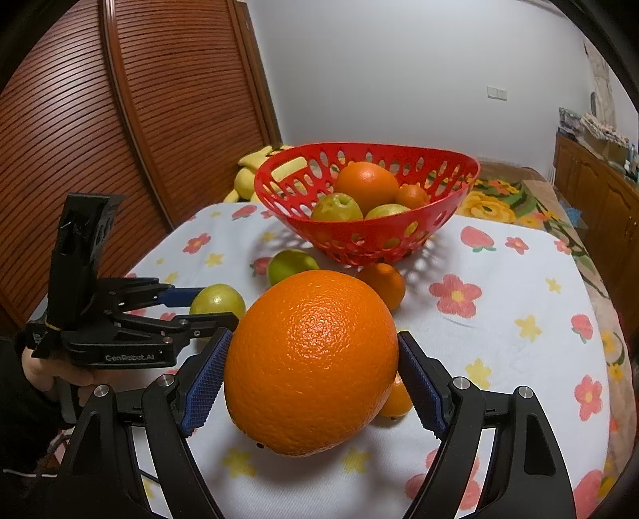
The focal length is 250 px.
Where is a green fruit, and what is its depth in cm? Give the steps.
Pixel: (289, 262)
Endpoints: (266, 272), (311, 256)
Apparent size = sqrt((311 - 266)^2 + (272 - 256)^2) = 48 px
True size: about 4.3 cm
Depth = focal length * true size / apparent size = 250 * 4.3 / 48 = 22.4 cm
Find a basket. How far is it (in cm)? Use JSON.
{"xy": [291, 181], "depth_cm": 31.3}
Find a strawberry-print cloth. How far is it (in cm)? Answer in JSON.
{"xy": [507, 317], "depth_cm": 17.0}
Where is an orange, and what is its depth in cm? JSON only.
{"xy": [311, 365], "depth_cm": 8.0}
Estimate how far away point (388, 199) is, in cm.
27.8
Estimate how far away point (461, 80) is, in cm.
119.0
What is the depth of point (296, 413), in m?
0.074
